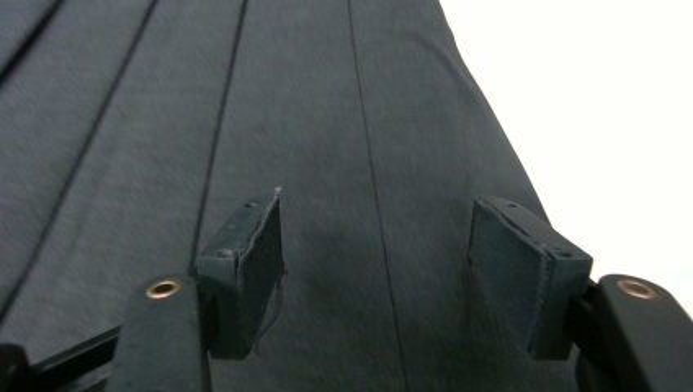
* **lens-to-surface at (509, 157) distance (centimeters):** 12.6
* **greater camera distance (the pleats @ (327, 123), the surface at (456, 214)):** pleats @ (327, 123)
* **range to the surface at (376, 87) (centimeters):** 15.9
